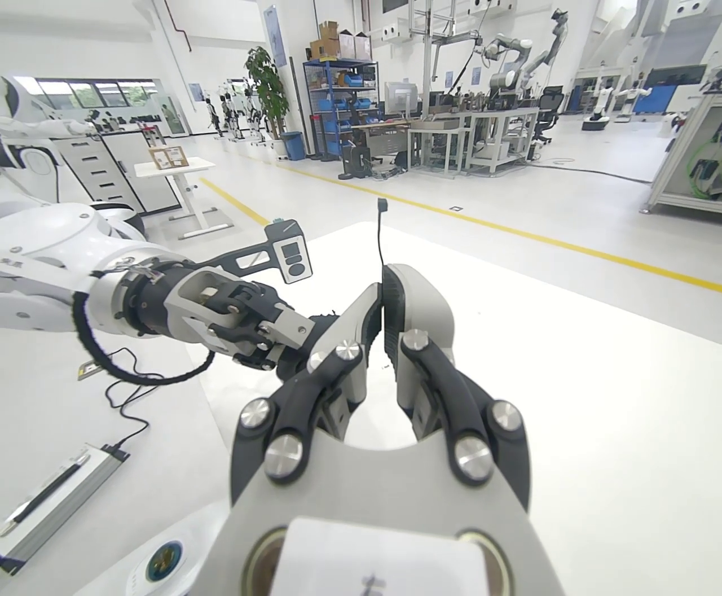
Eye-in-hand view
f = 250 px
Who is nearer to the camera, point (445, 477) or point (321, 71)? point (445, 477)
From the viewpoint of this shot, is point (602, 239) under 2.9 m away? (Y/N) Y
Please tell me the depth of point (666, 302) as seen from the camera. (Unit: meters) 1.45
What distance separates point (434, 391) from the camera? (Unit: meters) 0.07
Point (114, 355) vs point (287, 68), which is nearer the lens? point (114, 355)
